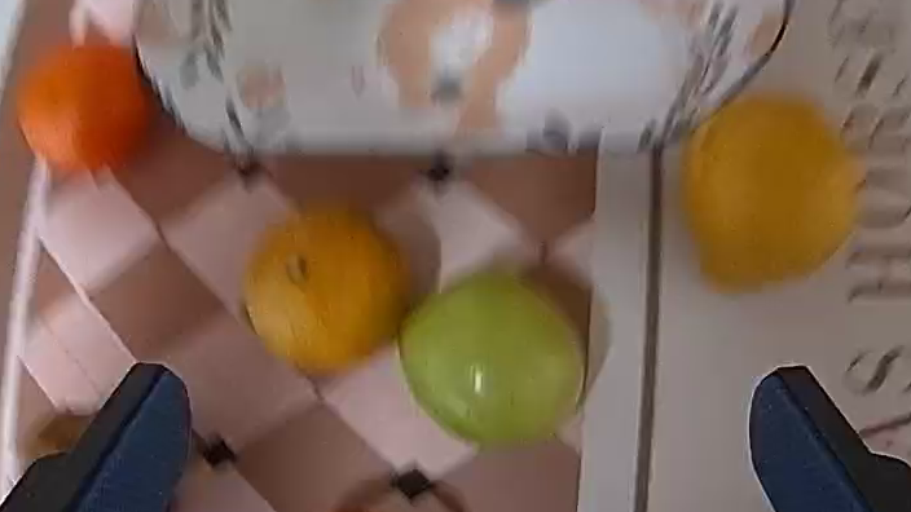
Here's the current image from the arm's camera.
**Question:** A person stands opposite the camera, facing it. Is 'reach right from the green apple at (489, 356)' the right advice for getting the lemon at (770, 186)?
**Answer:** no

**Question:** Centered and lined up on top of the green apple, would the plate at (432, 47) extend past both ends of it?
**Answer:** yes

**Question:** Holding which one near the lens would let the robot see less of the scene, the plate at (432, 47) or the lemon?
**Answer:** the plate

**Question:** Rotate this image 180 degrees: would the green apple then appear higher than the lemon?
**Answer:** yes

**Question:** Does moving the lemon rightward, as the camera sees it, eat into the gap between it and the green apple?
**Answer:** no

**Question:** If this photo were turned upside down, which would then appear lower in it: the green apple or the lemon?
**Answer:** the lemon

